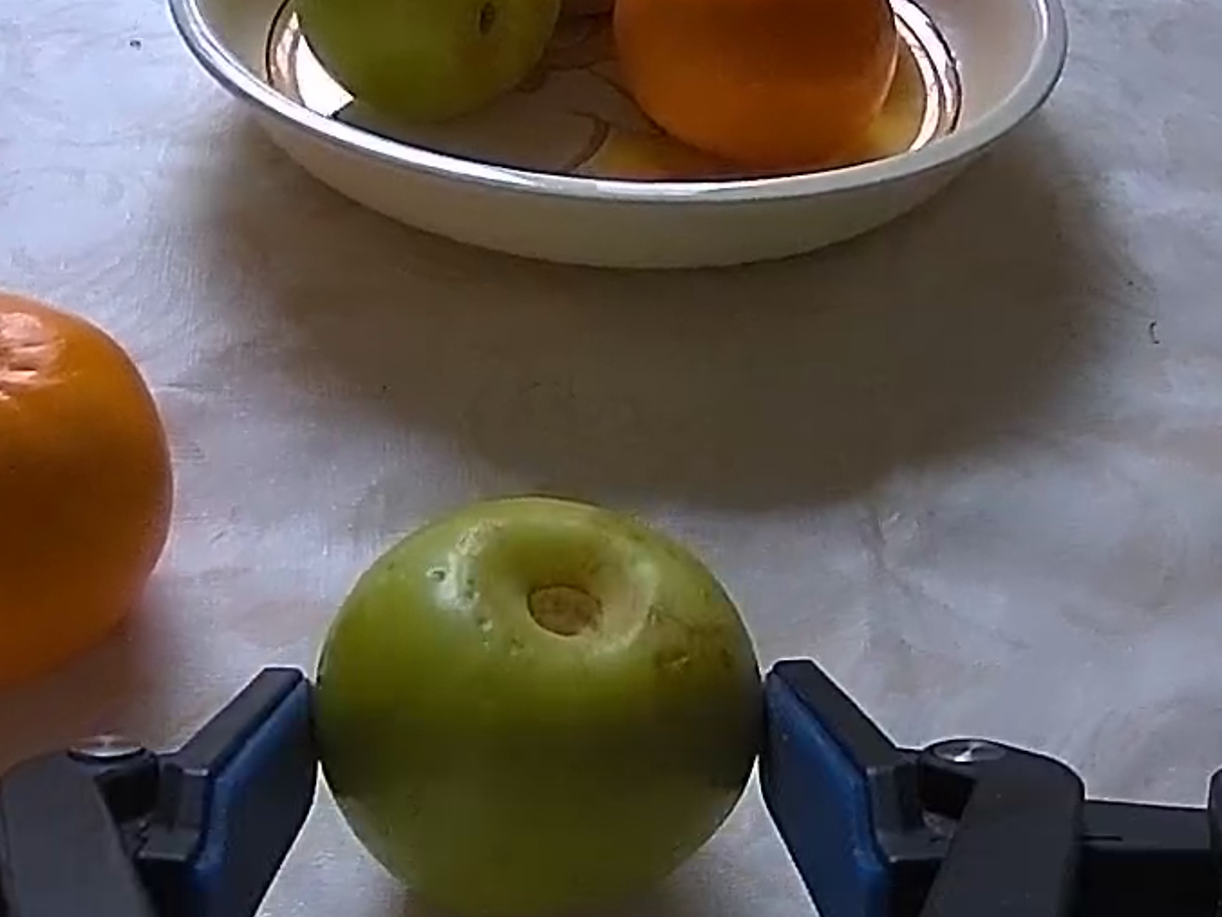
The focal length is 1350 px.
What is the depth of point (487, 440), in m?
0.217
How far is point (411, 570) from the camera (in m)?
0.136
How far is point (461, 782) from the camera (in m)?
0.126
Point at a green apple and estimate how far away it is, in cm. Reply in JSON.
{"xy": [534, 680], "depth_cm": 12.6}
